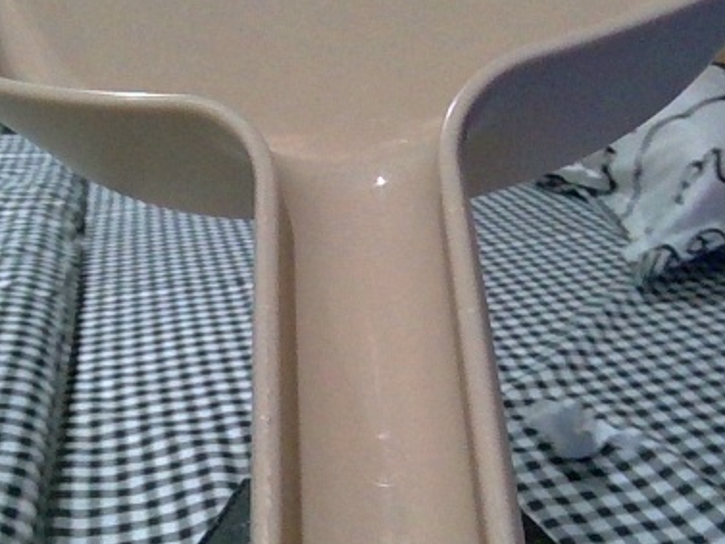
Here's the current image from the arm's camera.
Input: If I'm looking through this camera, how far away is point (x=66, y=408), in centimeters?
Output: about 67.4 centimeters
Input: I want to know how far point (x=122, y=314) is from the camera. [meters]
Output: about 0.867 meters
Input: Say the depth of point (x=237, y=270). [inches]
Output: about 38.7 inches
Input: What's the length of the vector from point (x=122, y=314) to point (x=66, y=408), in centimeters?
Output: about 20.7 centimeters
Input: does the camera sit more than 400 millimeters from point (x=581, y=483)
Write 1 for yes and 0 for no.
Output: 1
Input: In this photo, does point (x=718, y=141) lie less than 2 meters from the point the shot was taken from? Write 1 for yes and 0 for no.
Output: 1
